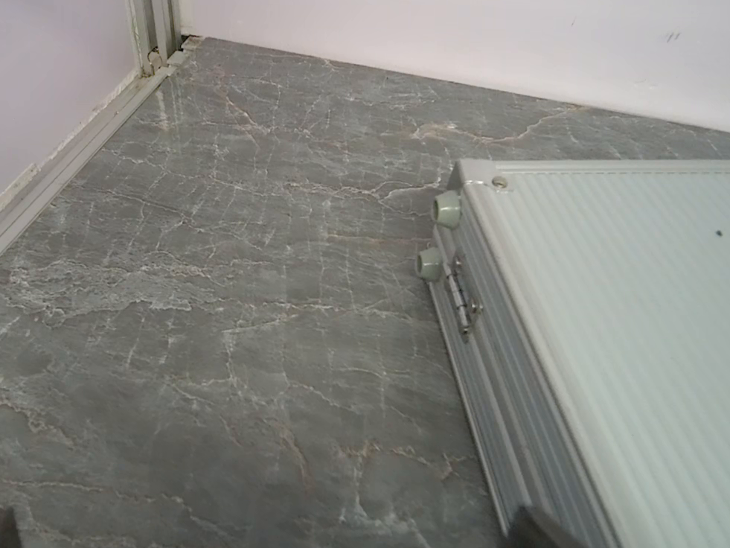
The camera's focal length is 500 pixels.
What is the depth value of the spot at pixel column 107, row 243?
25.0 centimeters.
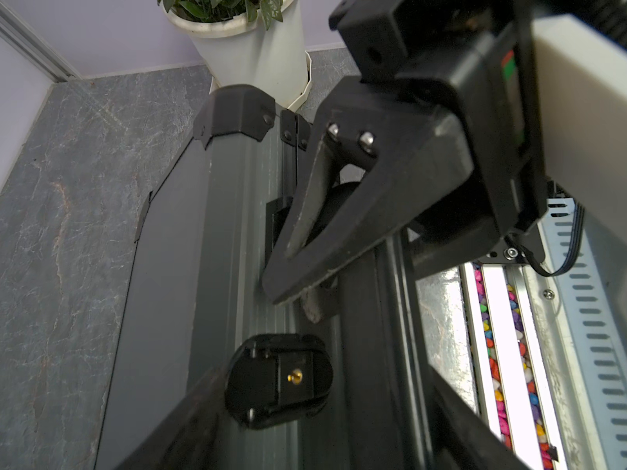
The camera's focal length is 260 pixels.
What is the depth value of the spot at pixel column 161, row 104?
45.4 centimeters.
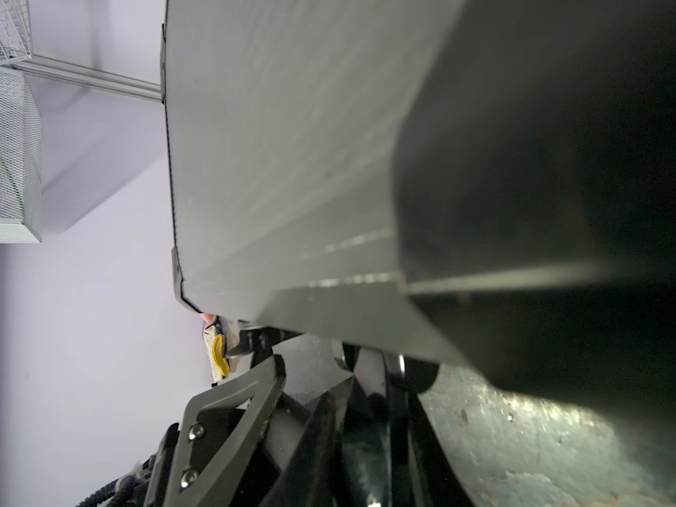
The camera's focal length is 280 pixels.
What is the depth value of the spot at pixel column 216, row 411?
15.9 centimeters.
